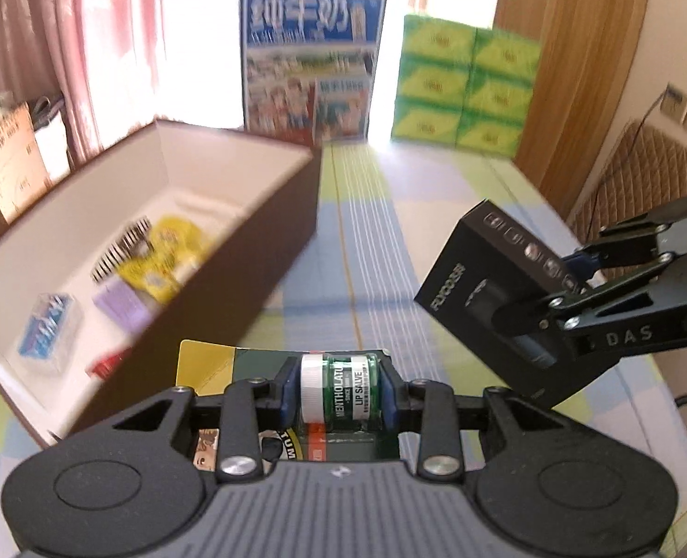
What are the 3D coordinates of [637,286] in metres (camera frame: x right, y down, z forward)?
(0.126, 0.003, 0.109)

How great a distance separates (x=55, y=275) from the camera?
30.0 cm

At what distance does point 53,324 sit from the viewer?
0.248m

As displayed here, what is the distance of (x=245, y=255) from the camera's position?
0.260 meters

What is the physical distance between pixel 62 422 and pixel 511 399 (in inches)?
13.42

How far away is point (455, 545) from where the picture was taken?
0.129 ft

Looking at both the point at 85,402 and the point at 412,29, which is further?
the point at 412,29

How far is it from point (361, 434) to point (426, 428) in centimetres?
6.8

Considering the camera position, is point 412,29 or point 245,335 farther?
point 412,29

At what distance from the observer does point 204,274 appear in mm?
213

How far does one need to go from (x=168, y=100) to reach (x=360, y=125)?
1.148 metres

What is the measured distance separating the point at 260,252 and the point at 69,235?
248 millimetres

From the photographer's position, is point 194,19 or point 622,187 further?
point 194,19

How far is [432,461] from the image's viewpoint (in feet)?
0.200

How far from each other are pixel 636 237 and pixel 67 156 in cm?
175.3

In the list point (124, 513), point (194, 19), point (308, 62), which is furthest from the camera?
point (194, 19)

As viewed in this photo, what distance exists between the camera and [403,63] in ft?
1.696

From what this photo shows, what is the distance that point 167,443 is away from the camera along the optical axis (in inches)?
2.46

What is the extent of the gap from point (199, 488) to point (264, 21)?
1.705 feet

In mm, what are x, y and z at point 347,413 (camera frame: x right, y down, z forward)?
(2, 53, 132)

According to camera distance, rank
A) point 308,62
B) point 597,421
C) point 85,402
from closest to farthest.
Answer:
point 85,402 → point 597,421 → point 308,62

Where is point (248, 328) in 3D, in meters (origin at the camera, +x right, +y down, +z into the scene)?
(-0.089, 0.046, 0.314)

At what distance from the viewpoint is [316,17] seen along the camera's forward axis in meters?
0.397
